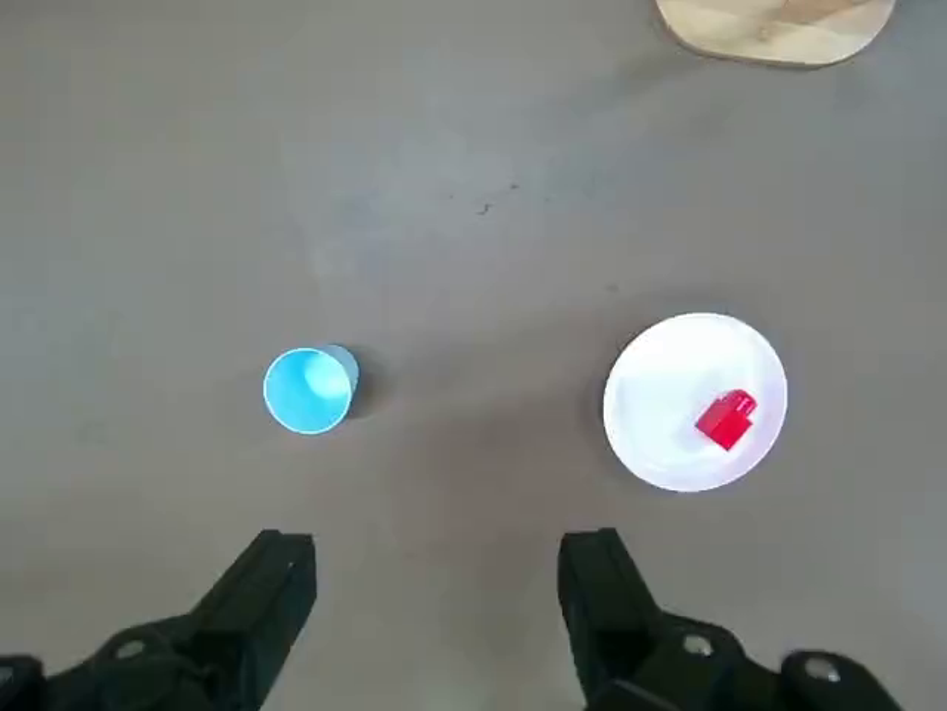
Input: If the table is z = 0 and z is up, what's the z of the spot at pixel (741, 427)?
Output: 1.0in
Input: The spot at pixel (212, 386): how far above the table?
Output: 0.0in
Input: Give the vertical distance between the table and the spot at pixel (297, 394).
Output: 1.3in
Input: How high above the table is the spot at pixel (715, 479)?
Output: 0.6in
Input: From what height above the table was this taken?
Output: 22.3in
